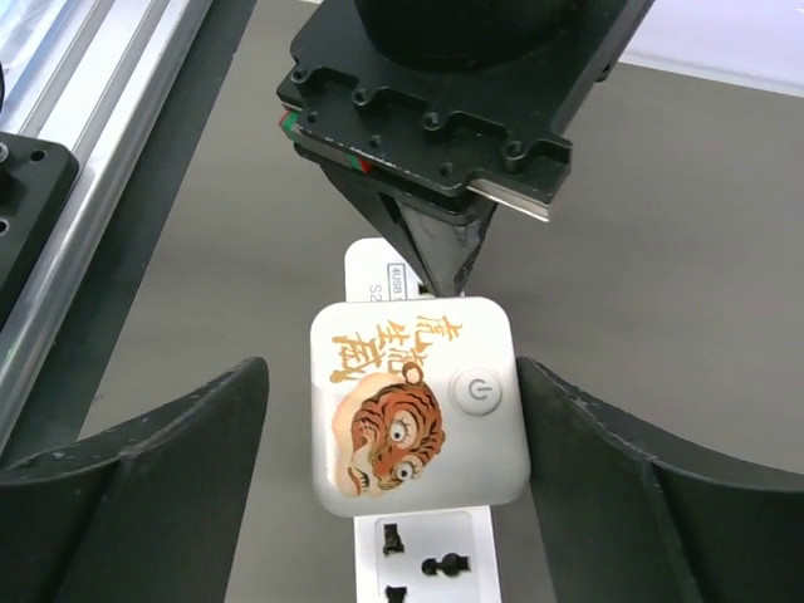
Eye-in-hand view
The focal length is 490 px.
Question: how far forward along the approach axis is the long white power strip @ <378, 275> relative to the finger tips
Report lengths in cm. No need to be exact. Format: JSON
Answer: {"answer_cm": 6}

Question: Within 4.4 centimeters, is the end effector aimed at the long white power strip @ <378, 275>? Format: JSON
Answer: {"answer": true}

